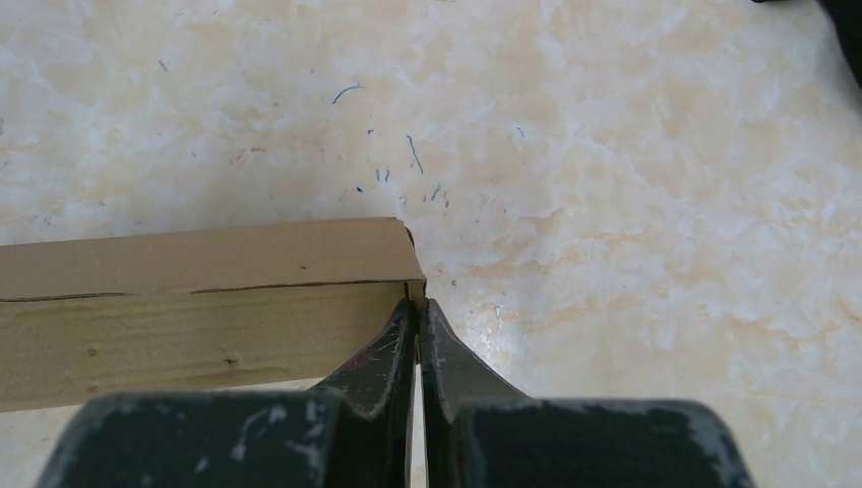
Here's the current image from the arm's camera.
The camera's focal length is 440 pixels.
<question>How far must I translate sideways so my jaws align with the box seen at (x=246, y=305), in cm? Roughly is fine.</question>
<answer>Left by 6 cm.</answer>
